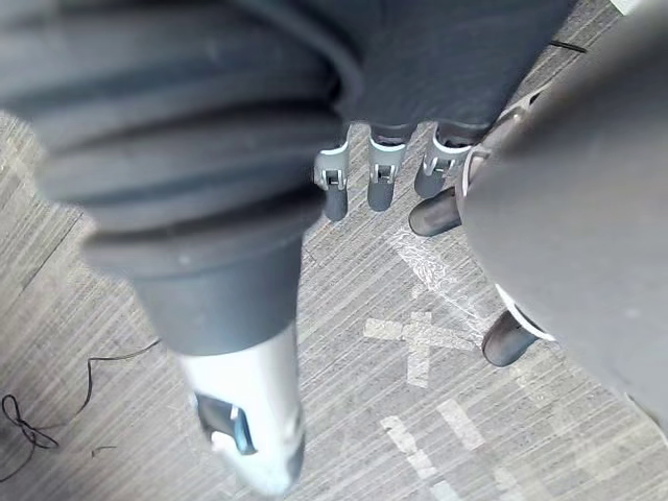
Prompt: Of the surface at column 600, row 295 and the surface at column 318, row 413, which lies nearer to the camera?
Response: surface at column 600, row 295

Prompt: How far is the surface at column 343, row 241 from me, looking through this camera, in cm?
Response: 63.3

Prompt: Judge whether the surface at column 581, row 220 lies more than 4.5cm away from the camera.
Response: Yes

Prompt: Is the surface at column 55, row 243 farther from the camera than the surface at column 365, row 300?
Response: Yes

